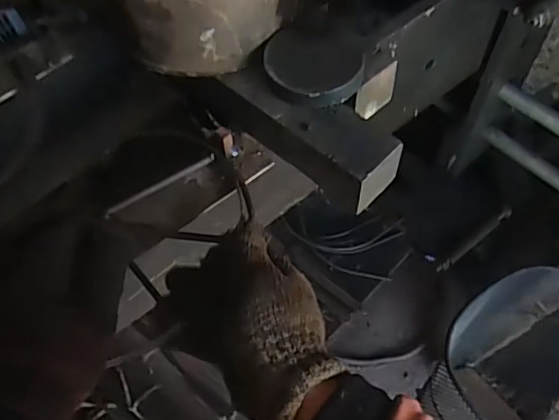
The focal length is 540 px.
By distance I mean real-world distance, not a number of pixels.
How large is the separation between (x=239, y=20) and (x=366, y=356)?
1094mm

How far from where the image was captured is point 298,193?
0.640m

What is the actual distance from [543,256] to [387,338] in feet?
1.424

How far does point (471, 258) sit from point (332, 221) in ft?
1.311

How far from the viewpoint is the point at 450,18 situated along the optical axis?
590mm

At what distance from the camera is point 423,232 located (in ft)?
3.385

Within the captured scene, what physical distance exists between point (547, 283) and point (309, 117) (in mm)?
817

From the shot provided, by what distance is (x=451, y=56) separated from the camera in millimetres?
660

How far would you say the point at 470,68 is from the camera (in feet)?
2.396

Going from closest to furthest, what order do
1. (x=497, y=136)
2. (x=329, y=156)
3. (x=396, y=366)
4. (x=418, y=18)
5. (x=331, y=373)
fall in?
1. (x=331, y=373)
2. (x=329, y=156)
3. (x=418, y=18)
4. (x=497, y=136)
5. (x=396, y=366)

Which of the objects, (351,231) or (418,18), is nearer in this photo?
(418,18)

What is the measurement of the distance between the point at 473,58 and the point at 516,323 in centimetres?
61.6

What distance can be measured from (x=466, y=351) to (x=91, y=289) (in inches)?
38.96

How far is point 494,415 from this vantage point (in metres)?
0.844

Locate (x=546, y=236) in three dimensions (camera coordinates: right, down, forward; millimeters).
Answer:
(587, 57, 1190)

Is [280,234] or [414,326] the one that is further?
[414,326]

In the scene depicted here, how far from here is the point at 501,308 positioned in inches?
43.83

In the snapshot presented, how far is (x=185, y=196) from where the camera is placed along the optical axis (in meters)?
0.443

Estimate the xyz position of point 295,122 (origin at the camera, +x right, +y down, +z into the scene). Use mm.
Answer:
(13, -68, 423)

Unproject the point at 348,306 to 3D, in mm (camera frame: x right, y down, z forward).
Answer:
(122, 170, 957)

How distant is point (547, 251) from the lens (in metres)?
1.190

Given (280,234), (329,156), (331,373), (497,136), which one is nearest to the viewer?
(331,373)
